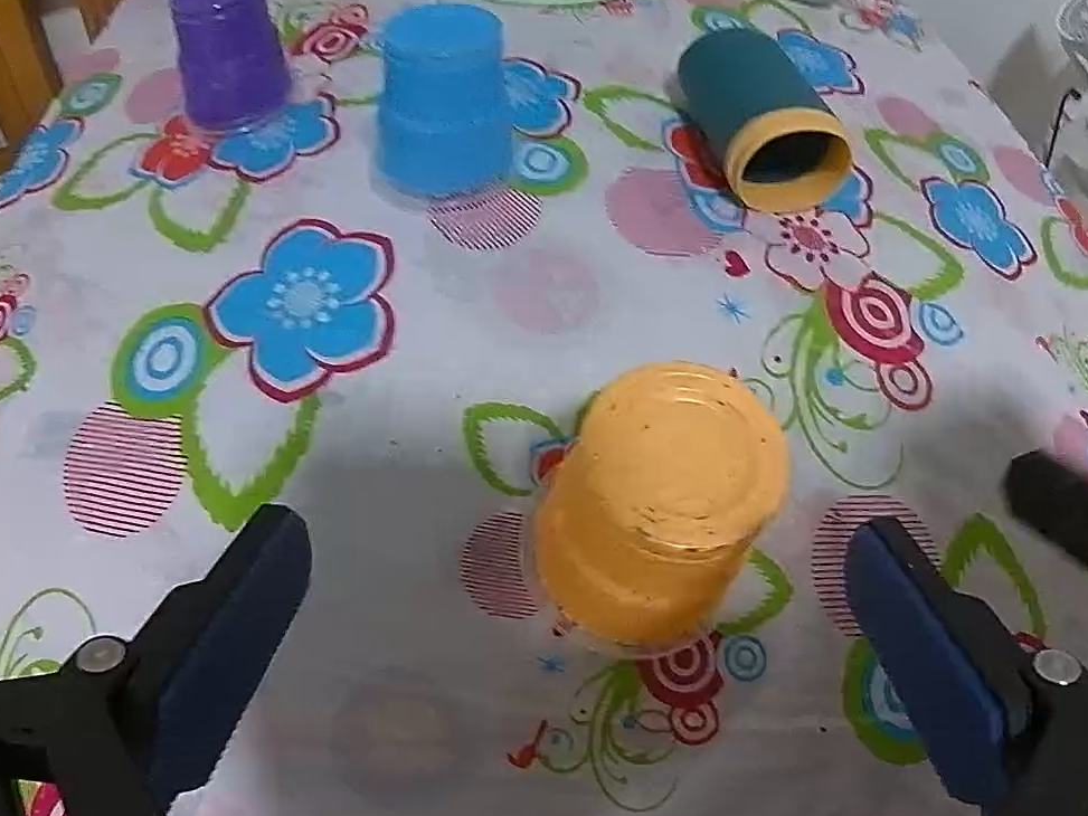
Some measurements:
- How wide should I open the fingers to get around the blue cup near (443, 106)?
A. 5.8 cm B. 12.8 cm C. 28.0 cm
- A
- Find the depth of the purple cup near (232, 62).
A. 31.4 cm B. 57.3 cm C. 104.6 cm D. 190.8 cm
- A
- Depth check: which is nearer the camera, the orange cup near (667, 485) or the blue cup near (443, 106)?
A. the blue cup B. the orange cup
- B
